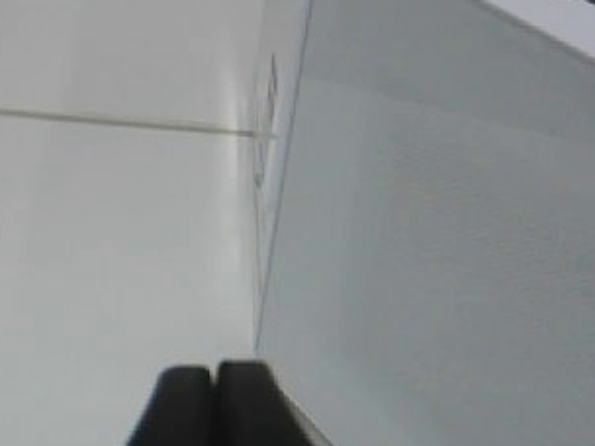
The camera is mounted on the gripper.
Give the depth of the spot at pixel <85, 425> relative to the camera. 492 mm
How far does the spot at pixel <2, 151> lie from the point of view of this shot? 675 mm
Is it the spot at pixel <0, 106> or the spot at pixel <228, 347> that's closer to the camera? the spot at pixel <228, 347>
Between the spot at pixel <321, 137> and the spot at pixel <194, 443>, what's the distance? 334 mm
